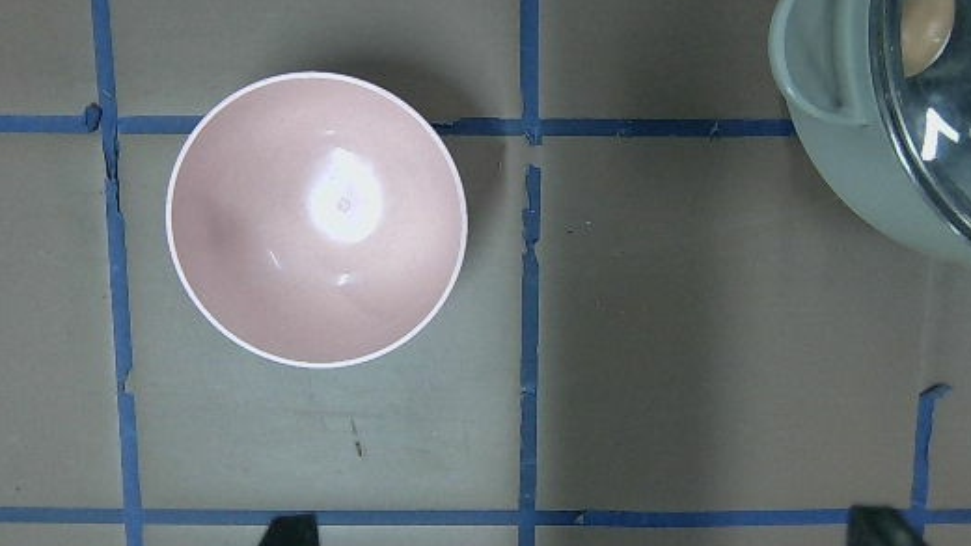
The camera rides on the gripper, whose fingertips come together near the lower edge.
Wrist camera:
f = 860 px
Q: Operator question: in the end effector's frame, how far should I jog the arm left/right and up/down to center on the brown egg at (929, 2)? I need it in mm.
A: Go 186 millimetres right and 136 millimetres up.
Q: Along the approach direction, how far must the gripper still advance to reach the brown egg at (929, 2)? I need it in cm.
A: About 26.1 centimetres along the axis.
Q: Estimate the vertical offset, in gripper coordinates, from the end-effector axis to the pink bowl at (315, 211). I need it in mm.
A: Move the gripper 30 millimetres up.
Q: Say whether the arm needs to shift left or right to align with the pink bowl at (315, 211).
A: Should be left.
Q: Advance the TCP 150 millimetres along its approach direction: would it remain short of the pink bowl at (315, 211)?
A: Yes
